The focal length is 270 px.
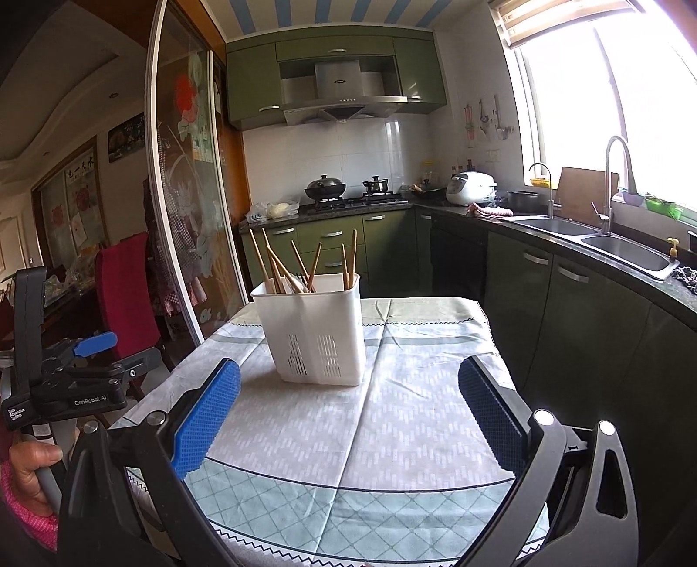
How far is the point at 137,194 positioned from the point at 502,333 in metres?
3.205

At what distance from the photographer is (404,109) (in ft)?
6.430

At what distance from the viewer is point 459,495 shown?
0.642 ft

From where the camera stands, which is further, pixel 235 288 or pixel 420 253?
pixel 420 253

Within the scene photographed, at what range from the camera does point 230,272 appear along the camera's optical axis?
1594mm

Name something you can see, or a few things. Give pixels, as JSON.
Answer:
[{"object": "sink counter", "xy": [610, 244]}]

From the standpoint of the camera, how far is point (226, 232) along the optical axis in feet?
5.198

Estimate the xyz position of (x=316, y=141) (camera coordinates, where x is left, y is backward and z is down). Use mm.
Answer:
(262, -2106, -1280)

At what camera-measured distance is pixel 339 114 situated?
5.989ft

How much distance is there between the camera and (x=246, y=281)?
1.912m

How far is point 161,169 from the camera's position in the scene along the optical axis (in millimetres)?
789

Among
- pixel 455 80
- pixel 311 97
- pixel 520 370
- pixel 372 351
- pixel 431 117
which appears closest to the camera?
pixel 372 351

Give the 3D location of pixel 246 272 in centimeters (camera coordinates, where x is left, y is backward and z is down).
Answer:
(75.4, -194.8, -11.5)

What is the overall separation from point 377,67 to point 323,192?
1.352 meters

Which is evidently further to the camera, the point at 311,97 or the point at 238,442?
the point at 311,97

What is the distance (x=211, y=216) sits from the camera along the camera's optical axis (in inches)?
52.71

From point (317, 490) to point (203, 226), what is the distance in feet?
4.340

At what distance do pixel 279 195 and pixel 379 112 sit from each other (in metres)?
1.147
